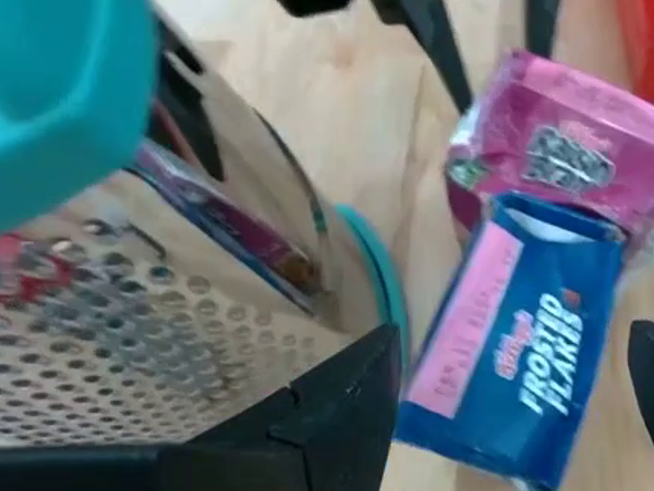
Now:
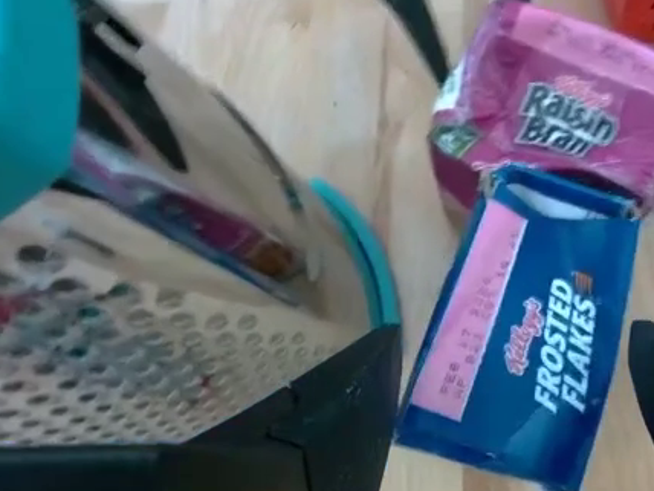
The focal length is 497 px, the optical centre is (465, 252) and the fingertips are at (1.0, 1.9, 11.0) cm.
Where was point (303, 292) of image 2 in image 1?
[320, 303]
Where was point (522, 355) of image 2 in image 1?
[512, 362]
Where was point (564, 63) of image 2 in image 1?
[569, 110]
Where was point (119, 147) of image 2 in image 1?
[174, 154]
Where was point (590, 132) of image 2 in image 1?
[590, 173]
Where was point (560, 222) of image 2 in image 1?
[551, 244]
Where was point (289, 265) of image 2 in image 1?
[311, 277]
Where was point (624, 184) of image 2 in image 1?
[615, 220]
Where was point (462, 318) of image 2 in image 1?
[459, 327]
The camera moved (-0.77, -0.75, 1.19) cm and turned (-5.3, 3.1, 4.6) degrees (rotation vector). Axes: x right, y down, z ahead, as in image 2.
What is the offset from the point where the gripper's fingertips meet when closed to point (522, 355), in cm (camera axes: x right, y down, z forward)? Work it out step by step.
Same point in image 1: (512, 362)
Lens distortion: small
Without the rotation = (512, 362) rotated by (5.3, -3.1, -4.6) degrees = (491, 311)
Disparity in y = 311 - 355 = -44 px
Pixels from centre = 311 - 252 = 59 px
Depth = (focal length * move down - pixels from centre * move ahead) / disparity = (497 * (-0.75) - 59 * 1.19) / (-44) = (-372.75 - 70.21) / (-44) = -442.96 / (-44) = 10.1 cm
Right of the camera = (x - centre x) * depth / focal length = (522 - 465) * 10.1 / 497 = 1.2 cm
Down from the camera = (y - centre y) * depth / focal length = (355 - 252) * 10.1 / 497 = 2.1 cm
Offset = (right, down, depth) - fingertips = (1.2, 2.1, 10.1) - (1.0, 1.9, 11.0) = (0.2, 0.2, -0.9) cm
Between the fingers? yes
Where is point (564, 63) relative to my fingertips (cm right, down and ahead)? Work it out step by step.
Same point in image 1: (569, 110)
Lens distortion: small
Without the rotation = (569, 110) rotated by (5.3, -3.1, -4.6) degrees = (530, 53)
Disparity in x = 530 - 564 = -34 px
Pixels from centre = 530 - 465 = 65 px
Depth = (focal length * move right - pixels from centre * move ahead) / disparity = (497 * (-0.77) - 65 * 1.19) / (-34) = (-382.69 - 77.35) / (-34) = -460.04 / (-34) = 13.5 cm
Right of the camera = (x - centre x) * depth / focal length = (564 - 465) * 13.5 / 497 = 2.7 cm
Down from the camera = (y - centre y) * depth / focal length = (63 - 252) * 13.5 / 497 = -5.1 cm
Offset = (right, down, depth) - fingertips = (2.7, -5.1, 13.5) - (1.0, 1.9, 11.0) = (1.7, -7.0, 2.5) cm
Between the fingers? no
